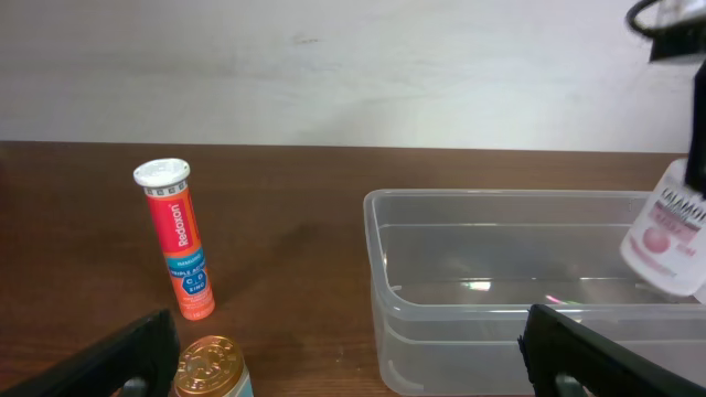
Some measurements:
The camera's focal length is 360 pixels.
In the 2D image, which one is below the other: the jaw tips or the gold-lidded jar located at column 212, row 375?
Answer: The gold-lidded jar located at column 212, row 375 appears below the jaw tips in the 2D image.
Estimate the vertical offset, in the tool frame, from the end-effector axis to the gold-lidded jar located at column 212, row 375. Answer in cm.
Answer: It's 11.0 cm down.
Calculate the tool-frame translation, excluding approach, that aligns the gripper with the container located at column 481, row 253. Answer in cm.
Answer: It's 12.1 cm right and 12.3 cm down.
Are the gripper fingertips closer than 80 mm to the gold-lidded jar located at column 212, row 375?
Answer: No.
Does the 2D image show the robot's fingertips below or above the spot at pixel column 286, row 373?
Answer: In the 2D image, the robot's fingertips are above the spot at pixel column 286, row 373.
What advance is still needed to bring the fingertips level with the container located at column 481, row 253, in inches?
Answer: Looks like 8.4 in.
